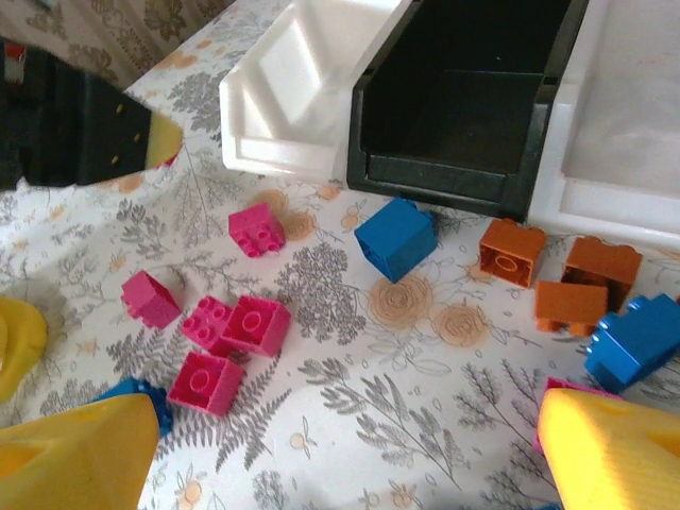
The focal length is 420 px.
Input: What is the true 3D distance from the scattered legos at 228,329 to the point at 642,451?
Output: Approximately 23.3 centimetres
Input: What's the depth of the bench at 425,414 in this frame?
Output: Approximately 22.3 centimetres
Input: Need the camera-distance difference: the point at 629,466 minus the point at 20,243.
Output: Approximately -35.7 centimetres
